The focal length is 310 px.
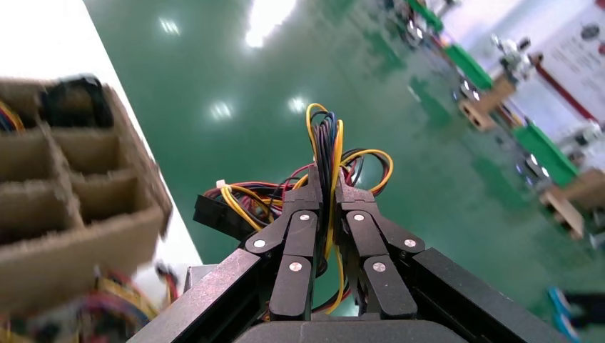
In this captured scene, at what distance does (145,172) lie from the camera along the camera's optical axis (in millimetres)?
464

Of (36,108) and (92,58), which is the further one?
(92,58)

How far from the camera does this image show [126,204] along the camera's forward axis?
1.634ft

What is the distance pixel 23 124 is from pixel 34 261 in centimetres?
19.7

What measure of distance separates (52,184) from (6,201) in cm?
4.8

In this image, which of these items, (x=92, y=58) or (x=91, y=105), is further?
(x=92, y=58)

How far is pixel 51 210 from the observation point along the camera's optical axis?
42.2cm

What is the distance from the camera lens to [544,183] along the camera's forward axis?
3.784 meters

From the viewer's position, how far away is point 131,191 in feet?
1.636

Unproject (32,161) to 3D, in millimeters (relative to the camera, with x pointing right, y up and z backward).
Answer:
(-369, 19, -418)

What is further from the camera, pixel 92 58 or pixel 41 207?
pixel 92 58

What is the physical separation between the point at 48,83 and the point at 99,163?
0.131 meters

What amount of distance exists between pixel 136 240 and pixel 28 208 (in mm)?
139

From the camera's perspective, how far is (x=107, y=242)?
0.402m

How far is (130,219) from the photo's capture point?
41.3cm

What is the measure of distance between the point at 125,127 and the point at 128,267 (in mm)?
215

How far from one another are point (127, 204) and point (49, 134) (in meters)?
0.144

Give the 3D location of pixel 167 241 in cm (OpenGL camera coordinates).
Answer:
(-24.9, -12.0, -56.3)

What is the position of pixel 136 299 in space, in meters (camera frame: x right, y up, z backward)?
(-0.199, -0.147, -0.365)

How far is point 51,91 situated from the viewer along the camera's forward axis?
1.459ft

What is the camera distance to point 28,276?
14.14 inches
